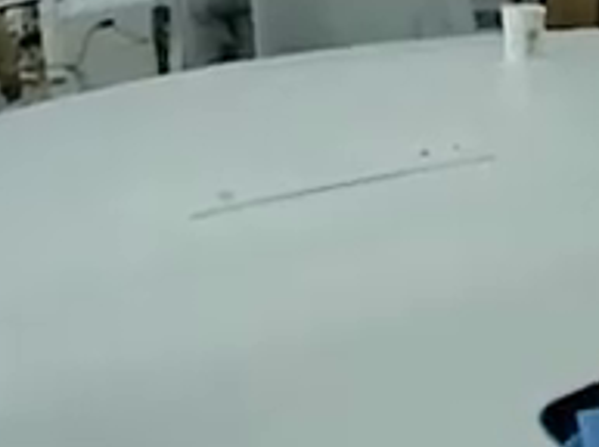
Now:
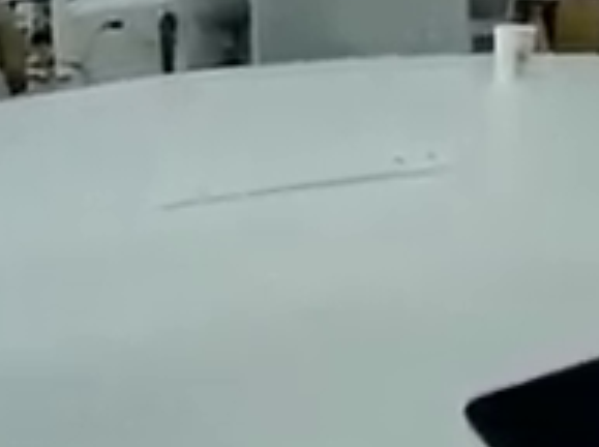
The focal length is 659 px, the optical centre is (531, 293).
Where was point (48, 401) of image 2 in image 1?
[94, 437]
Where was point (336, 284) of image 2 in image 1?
[379, 289]
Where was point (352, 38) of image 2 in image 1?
[354, 25]
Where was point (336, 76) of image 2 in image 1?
[343, 65]
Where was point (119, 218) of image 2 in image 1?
[141, 231]
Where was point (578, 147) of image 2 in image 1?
out of view
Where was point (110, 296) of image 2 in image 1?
[144, 317]
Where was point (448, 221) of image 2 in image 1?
[482, 216]
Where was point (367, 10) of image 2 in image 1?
out of view
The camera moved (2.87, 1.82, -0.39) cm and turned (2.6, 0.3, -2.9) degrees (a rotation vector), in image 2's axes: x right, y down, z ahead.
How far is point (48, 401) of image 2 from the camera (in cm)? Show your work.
Same point in image 1: (94, 437)
Lens distortion: too large to triangulate
Depth by eye ≈ 29.3 cm
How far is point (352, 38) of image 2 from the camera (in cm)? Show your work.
Same point in image 1: (354, 25)
Lens distortion: too large to triangulate
Depth by eye ≈ 116.4 cm
